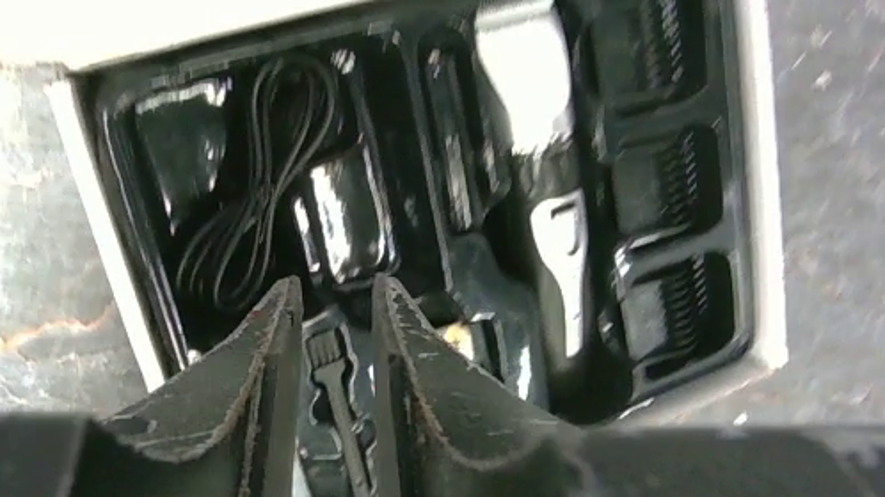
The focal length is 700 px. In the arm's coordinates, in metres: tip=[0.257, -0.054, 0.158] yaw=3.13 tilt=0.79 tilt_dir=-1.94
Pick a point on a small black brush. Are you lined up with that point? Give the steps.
Small black brush: at (324, 352)
Going straight down, the gripper lands at: (236, 215)
Gap right in the image ≈ 0.028 m
Gap up in the image ≈ -0.050 m
Image right, in the arm's axes = (cos(yaw), sin(yaw)) = (cos(3.13), sin(3.13)) = (-1.000, 0.012)
Image up, in the arm's axes = (-sin(yaw), cos(yaw)) = (-0.012, -1.000)
Move = gap right * image right + gap up * image up = 0.028 * (-1.000, 0.012) + (-0.050) * (-0.012, -1.000) = (-0.027, 0.050) m
New position = tip + move = (0.257, -0.054) + (-0.027, 0.050) = (0.230, -0.004) m
Length of the move = sqrt((-0.027)^2 + 0.050^2) = 0.057 m
Lined up (within 0.02 m)? 0.057 >= 0.02, so no
